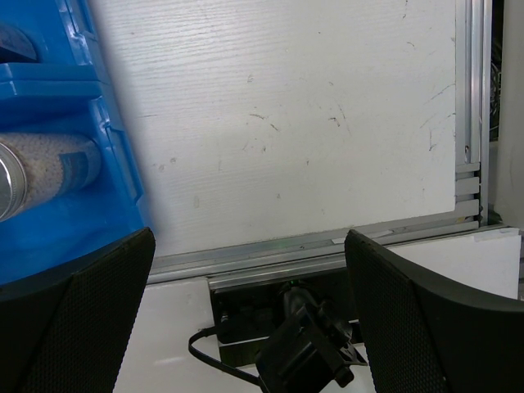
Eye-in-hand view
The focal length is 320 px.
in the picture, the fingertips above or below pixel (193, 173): Below.
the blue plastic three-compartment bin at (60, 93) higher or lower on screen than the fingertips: Higher.
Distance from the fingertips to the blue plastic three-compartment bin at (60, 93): 20.1 centimeters.
